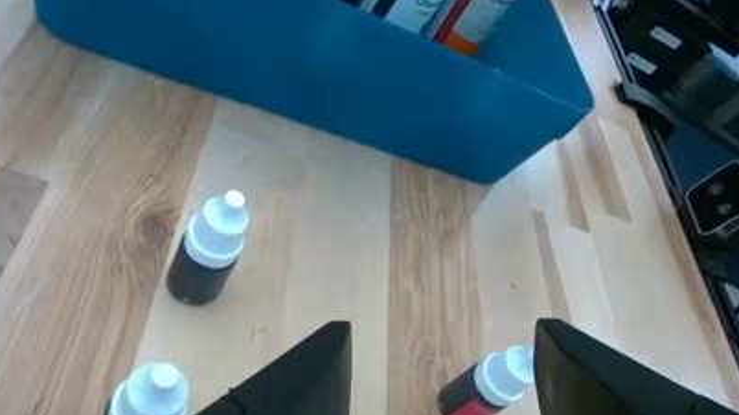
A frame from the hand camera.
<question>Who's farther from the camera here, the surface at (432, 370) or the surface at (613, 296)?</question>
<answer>surface at (613, 296)</answer>
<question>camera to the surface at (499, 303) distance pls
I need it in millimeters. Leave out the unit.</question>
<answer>280</answer>
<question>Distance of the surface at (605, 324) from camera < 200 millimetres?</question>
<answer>Nope.</answer>
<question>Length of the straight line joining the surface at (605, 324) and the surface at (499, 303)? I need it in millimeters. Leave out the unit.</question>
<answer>72</answer>
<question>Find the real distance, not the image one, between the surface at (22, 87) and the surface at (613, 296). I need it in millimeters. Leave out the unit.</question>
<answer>299</answer>
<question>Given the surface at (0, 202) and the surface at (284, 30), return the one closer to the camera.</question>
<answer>surface at (0, 202)</answer>
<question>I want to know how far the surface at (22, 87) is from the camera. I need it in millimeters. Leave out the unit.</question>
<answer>232</answer>
